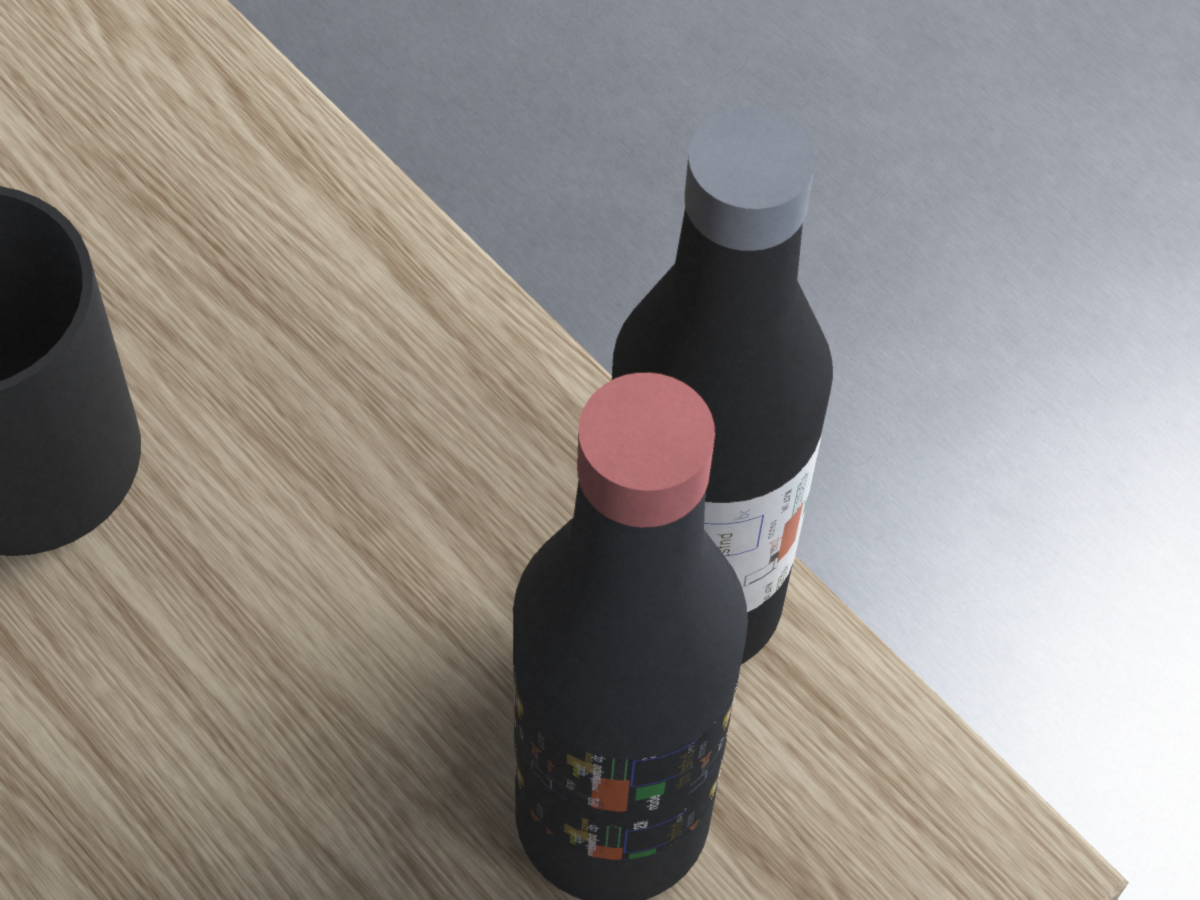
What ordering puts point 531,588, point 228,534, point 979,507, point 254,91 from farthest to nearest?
point 979,507 → point 254,91 → point 228,534 → point 531,588

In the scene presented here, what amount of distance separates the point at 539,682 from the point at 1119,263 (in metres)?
1.202

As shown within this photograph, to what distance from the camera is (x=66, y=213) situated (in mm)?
809

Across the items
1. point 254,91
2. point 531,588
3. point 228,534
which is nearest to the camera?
point 531,588

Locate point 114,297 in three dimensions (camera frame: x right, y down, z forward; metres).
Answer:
(-0.168, -0.053, 0.792)

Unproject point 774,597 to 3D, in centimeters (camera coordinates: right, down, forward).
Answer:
(5.3, 4.5, 70.2)

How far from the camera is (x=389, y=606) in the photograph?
2.414 feet

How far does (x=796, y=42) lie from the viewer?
1786 mm

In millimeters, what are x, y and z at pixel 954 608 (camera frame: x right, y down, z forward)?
(239, 107, 1546)

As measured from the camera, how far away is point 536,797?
642 mm

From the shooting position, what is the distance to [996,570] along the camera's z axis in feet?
5.121

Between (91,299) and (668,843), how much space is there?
0.232 metres

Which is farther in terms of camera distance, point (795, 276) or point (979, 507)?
point (979, 507)

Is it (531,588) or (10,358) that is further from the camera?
(10,358)

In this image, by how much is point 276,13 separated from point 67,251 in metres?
1.125

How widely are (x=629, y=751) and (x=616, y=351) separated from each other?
0.110 meters

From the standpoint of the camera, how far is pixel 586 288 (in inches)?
65.60

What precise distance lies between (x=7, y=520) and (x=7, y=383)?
0.075m

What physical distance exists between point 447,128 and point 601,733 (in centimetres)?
120.7

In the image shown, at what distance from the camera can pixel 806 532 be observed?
5.155 ft

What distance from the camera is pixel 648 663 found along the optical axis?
21.86 inches

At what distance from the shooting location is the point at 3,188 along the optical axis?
2.276 feet
